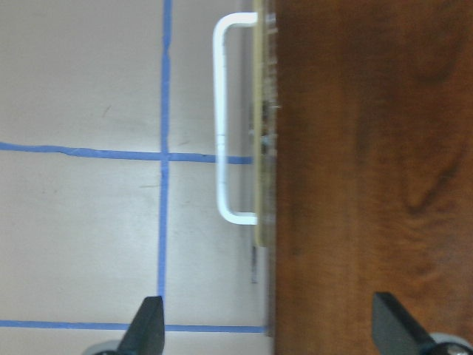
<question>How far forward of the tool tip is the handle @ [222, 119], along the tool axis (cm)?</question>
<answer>21.7 cm</answer>
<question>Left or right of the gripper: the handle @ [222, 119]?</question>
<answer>Left</answer>
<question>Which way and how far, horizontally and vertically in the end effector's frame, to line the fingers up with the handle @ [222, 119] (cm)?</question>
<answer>2.9 cm to the left, then 9.9 cm up</answer>
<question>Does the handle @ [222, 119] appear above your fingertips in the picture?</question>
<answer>Yes</answer>
